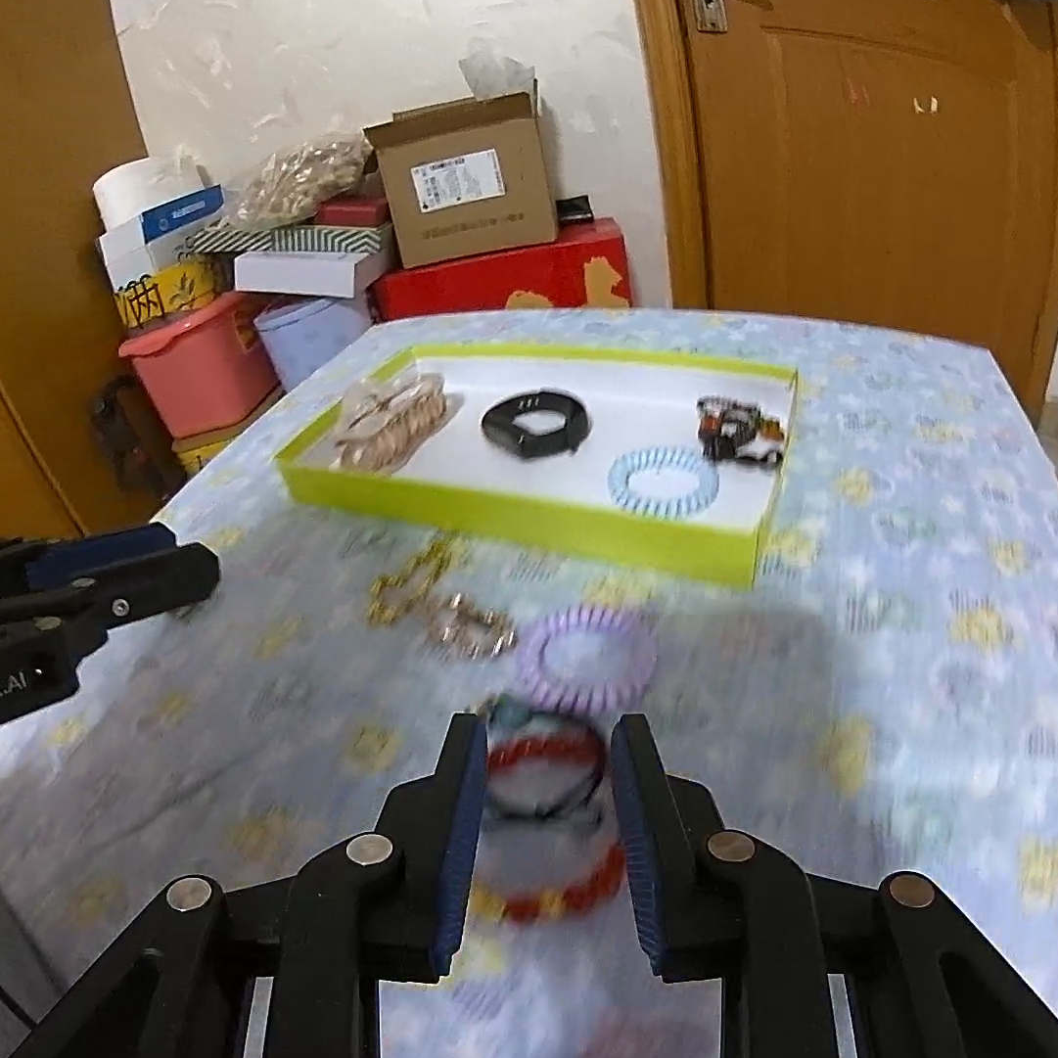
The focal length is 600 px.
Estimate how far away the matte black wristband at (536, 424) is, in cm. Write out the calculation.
Real size ≈ 6.1 cm
Opposite edges: (485, 434), (589, 414)
Apparent size = sqrt((589 - 485)^2 + (434 - 414)^2) = 106 px
Depth = focal length * real size / apparent size = 600 * 6.1 / 106 = 34.5 cm
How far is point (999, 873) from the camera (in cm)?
13.8
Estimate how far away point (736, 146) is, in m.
0.76
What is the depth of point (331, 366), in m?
0.52
